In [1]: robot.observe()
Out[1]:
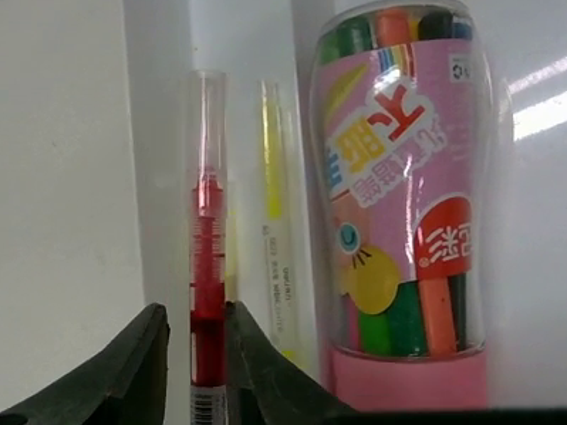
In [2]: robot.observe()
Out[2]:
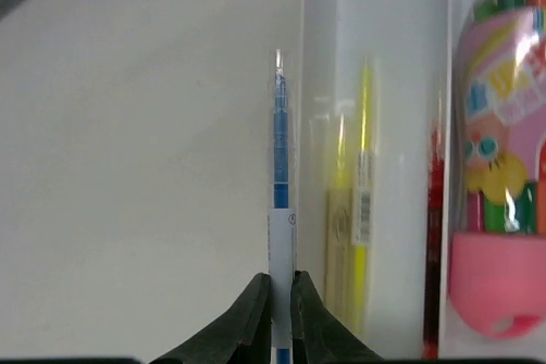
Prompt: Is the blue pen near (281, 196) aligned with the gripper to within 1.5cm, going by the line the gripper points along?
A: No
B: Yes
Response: A

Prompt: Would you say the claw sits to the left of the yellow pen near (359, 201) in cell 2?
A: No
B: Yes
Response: B

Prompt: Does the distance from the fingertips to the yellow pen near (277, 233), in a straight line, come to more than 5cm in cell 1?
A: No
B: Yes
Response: B

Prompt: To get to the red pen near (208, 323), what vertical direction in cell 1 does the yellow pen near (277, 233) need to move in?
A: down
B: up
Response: A

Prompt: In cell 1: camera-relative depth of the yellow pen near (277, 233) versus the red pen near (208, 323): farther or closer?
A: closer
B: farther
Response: B

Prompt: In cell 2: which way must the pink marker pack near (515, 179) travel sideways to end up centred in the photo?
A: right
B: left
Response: B

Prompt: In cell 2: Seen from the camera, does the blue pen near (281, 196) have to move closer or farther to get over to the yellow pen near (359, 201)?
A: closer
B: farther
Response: B

